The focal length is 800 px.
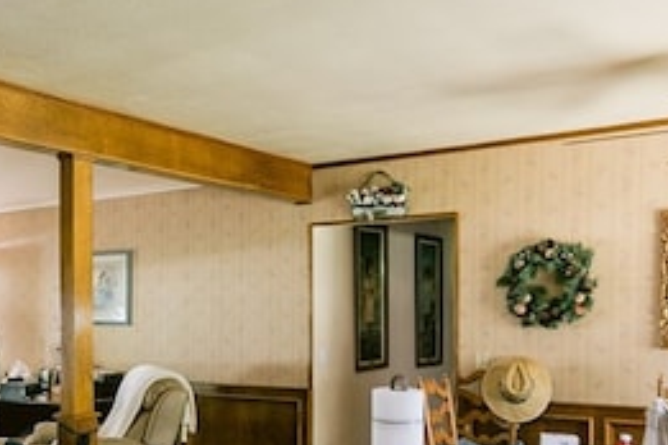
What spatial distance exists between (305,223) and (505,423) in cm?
202

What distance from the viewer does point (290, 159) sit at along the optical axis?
5772mm

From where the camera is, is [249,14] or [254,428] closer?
[249,14]

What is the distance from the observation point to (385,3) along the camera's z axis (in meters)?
2.94

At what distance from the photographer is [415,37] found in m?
3.30

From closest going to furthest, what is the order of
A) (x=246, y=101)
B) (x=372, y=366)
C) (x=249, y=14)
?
(x=249, y=14), (x=246, y=101), (x=372, y=366)

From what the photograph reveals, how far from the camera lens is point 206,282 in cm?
641

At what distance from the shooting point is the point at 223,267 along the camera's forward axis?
20.7ft

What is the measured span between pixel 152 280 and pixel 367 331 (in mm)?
1863

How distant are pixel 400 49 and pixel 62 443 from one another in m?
2.45

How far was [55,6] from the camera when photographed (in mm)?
2819

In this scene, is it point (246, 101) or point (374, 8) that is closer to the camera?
point (374, 8)

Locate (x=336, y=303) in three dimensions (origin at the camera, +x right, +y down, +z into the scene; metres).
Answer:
(0.00, 0.63, 6.24)

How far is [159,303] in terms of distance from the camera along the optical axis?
6.64 meters

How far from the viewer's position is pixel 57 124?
3.96 m

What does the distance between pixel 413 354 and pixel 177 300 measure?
6.96 feet

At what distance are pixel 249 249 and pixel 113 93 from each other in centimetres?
248

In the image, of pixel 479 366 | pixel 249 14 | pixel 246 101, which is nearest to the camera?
pixel 249 14

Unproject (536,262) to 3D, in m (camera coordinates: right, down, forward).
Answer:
(1.20, 0.26, 5.08)

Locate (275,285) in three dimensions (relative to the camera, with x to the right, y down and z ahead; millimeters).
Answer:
(-462, 483, 6073)

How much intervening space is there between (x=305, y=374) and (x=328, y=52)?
301cm

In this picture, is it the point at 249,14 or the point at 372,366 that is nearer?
the point at 249,14

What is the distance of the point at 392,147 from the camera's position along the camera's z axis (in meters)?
5.45
